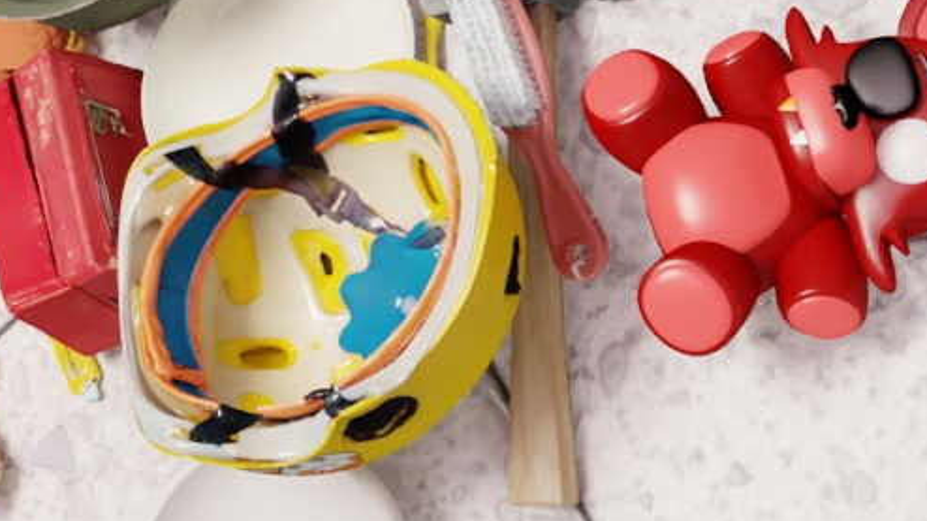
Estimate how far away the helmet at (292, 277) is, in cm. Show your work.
Endpoints: (324, 69), (324, 475)
Real size ≈ 21.2 cm
Apparent size = 475 − 69 = 406 px
Focal length ≈ 1730 px
Depth = focal length × real size ÷ apparent size = 1730 × 21.2 ÷ 406 = 90.3 cm
